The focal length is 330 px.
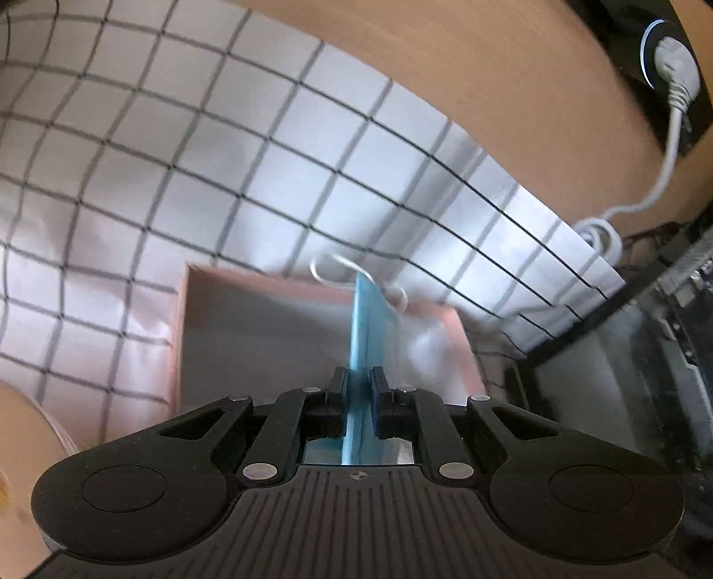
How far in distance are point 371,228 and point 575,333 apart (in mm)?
237

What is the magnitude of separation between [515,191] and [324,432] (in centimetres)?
23.6

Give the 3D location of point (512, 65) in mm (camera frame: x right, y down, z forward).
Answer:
(99, -146, 159)

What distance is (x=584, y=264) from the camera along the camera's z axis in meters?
0.24

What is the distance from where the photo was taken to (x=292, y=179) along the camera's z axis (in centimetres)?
19.0

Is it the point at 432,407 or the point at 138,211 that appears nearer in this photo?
the point at 432,407

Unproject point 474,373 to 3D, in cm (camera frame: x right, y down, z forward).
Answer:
(8.3, 5.7, 22.5)

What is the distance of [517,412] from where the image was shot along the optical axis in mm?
79

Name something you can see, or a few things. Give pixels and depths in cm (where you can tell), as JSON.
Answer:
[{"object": "pink box", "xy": [181, 330], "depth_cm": 13.5}, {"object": "thin blue mask", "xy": [368, 321]}]

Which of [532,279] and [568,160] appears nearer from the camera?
[568,160]

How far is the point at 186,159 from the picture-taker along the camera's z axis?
16.2cm

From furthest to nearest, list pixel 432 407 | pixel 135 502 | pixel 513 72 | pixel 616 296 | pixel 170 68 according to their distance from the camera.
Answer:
pixel 616 296 → pixel 513 72 → pixel 170 68 → pixel 432 407 → pixel 135 502

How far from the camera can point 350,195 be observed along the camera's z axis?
20.3cm

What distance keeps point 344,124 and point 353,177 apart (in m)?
0.03

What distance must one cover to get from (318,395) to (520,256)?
0.747ft

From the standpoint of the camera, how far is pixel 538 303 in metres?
0.27

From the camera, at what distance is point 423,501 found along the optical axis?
5.2cm

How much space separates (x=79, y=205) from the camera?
133mm
